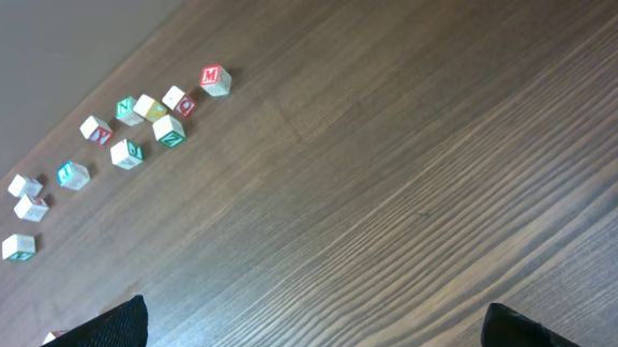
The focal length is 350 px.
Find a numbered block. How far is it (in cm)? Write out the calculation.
Pixel: (216, 80)
Edge pixels: (200, 80), (230, 80)
Size in the image = 230 - 200 = 30 px
Real size ≈ 4.1 cm
Depth = focal length * real size / size in the image = 350 * 4.1 / 30 = 47.8 cm
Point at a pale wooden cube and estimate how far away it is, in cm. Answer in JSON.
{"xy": [19, 250], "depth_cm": 52.5}
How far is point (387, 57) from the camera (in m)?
0.438
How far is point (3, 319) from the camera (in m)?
0.521
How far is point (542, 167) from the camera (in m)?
0.345
